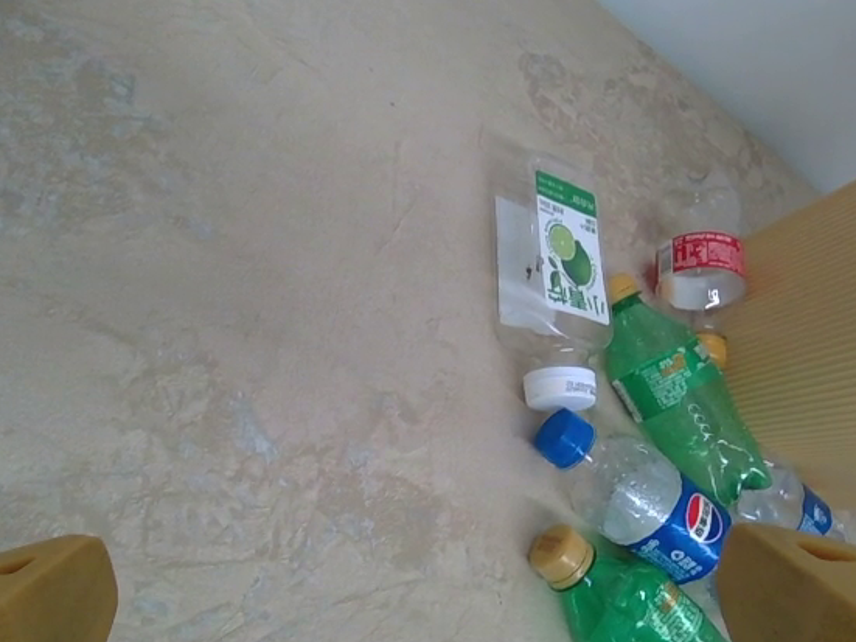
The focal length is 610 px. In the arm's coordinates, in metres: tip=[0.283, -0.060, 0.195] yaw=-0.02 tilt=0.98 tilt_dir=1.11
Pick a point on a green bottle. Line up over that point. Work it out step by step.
Green bottle: pixel (647, 641)
Spot straight below the gripper: (154, 572)
Offset right in the picture ≈ 0.246 m
Offset up in the picture ≈ -0.030 m
Picture right, in the arm's axes = (cos(yaw), sin(yaw)) = (cos(-0.02), sin(-0.02)) = (1.000, -0.020)
Picture up, in the arm's axes = (-sin(yaw), cos(yaw)) = (0.020, 1.000)
Move = offset right * picture right + offset up * picture up = 0.246 * (1.000, -0.020) + (-0.030) * (0.020, 1.000) = (0.245, -0.035) m
New position = tip + move = (0.283, -0.060) + (0.245, -0.035) = (0.528, -0.095) m
Distance to move = sqrt(0.245^2 + (-0.035)^2) = 0.247 m
Lined up already (within 0.02 m)? 0.247 >= 0.02, so no
